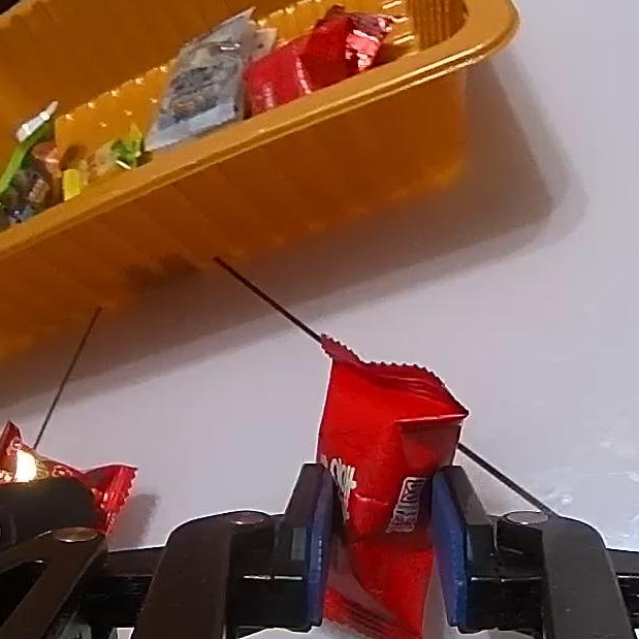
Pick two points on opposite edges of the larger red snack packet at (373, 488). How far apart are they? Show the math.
Actual size ≈ 5.2 cm
Edges: (347, 629), (396, 365)
Size in pixels = √((396 - 347)² + (629 - 365)²) = 269 px
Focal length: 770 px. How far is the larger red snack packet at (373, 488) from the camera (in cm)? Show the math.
Depth = focal length · actual size / size in pixels = 770 · 5.2 / 269 = 14.9 cm
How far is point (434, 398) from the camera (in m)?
0.146
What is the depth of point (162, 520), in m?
0.227
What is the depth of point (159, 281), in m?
0.285
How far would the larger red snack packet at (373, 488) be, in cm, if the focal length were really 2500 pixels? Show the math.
Depth = focal length · actual size / size in pixels = 2500 · 5.2 / 269 = 48.3 cm
